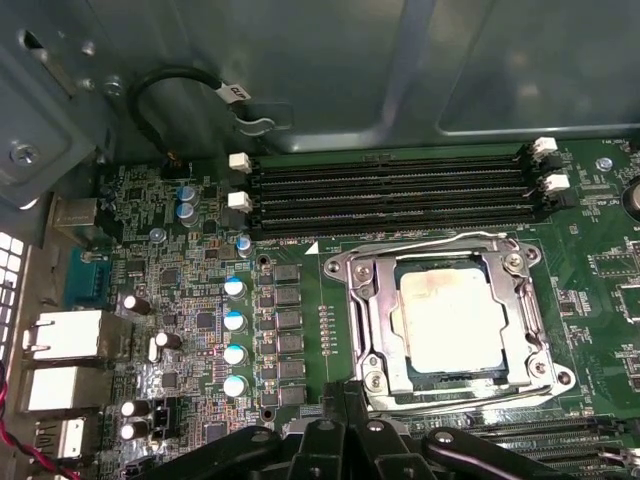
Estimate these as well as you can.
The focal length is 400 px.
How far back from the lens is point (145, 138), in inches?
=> 7.1 in.
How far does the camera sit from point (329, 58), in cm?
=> 15.5 cm.
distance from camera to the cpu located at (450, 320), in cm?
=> 17.0 cm.
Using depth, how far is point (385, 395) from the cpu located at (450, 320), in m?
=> 0.042 m.
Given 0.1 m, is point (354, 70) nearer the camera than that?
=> No.
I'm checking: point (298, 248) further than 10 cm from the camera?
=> Yes.
